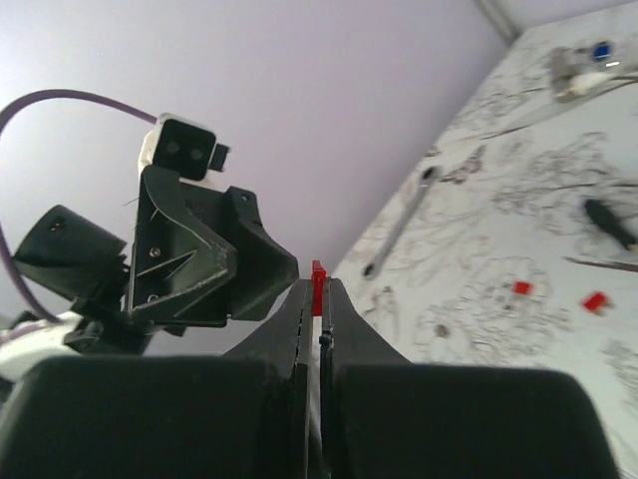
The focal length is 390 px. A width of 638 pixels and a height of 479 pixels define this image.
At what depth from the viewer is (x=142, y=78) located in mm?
629

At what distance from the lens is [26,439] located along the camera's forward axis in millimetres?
30

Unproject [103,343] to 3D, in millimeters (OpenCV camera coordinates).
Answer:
(-187, 87, 331)

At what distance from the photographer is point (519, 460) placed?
2.9 centimetres

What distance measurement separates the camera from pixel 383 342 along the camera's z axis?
0.088 meters

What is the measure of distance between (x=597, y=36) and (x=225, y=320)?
64.8 centimetres

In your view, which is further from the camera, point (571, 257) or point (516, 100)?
point (516, 100)

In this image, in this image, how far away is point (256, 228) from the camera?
25.6 cm

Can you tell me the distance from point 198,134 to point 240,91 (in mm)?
409

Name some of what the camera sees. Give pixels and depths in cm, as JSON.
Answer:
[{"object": "red fuse", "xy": [319, 275], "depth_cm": 14.4}]

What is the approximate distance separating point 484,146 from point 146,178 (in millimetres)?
539

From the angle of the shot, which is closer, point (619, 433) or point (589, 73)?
point (619, 433)

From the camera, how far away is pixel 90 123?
0.631 meters

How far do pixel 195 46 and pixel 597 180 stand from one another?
1.975 feet

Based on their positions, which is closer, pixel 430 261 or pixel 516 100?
pixel 430 261

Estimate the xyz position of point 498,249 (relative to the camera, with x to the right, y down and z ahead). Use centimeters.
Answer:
(21.6, 1.0, 47.7)

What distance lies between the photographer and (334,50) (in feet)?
2.232

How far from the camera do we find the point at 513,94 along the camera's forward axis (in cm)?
63.8
